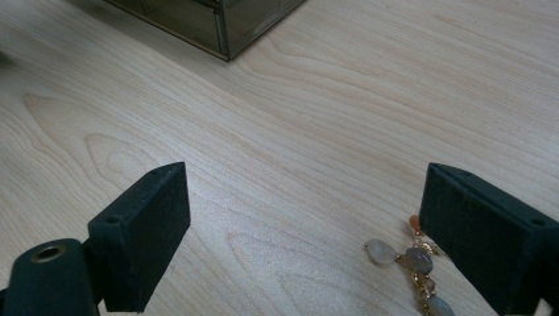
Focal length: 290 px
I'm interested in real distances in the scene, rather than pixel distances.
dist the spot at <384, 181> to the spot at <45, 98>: 7.8 inches
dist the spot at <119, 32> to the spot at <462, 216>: 9.2 inches
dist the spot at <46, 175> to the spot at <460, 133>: 8.6 inches
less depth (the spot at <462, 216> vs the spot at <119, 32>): the spot at <462, 216>
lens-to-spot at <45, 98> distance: 6.7 inches
